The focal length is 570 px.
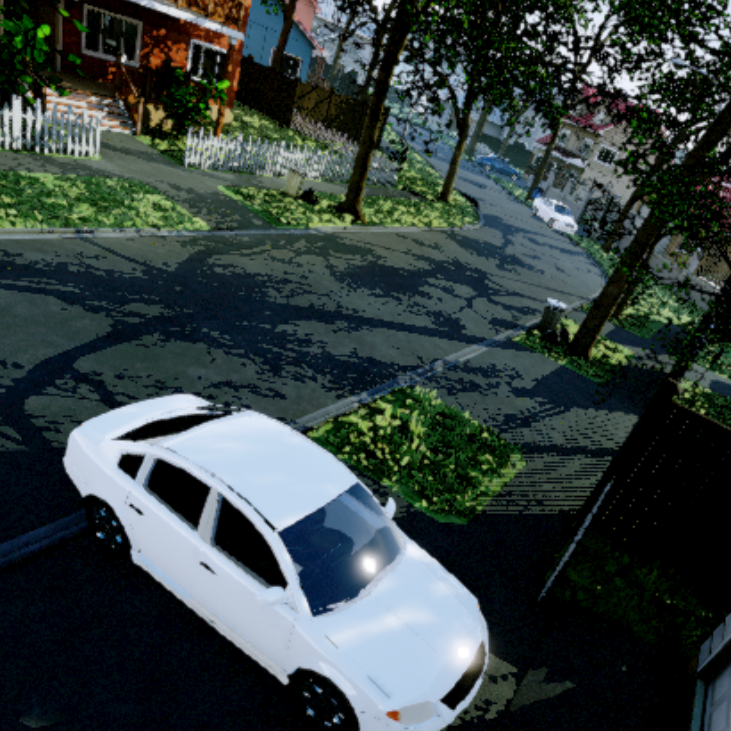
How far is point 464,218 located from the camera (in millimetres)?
28577

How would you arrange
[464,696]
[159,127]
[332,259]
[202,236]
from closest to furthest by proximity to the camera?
[464,696] < [202,236] < [332,259] < [159,127]

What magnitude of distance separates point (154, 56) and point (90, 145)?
8.04 metres

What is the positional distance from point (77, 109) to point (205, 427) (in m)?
16.8

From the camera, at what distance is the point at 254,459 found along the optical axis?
5.45m

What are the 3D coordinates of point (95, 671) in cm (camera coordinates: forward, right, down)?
(481, -217, 252)

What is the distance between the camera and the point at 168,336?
10050 mm

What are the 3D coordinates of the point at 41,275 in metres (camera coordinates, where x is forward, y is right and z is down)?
(10.61, -5.32, -1.43)

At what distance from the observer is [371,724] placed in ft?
14.1

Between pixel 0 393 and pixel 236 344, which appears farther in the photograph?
pixel 236 344

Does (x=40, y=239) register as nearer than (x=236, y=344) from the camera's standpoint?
No

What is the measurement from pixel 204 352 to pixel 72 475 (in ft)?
13.6

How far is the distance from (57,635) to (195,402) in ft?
8.82

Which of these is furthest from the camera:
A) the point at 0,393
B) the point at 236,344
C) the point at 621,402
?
the point at 621,402

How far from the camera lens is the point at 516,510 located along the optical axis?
8246 mm

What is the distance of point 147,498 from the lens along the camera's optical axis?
5.39 m

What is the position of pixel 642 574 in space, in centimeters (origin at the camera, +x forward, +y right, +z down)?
(741, 394, 298)

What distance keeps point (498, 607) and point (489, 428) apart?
13.8ft

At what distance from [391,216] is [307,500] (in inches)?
757

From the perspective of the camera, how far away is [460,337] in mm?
14227

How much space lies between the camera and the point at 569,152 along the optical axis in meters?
53.4

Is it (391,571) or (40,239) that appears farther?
(40,239)

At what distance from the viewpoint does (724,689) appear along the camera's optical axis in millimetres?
4996
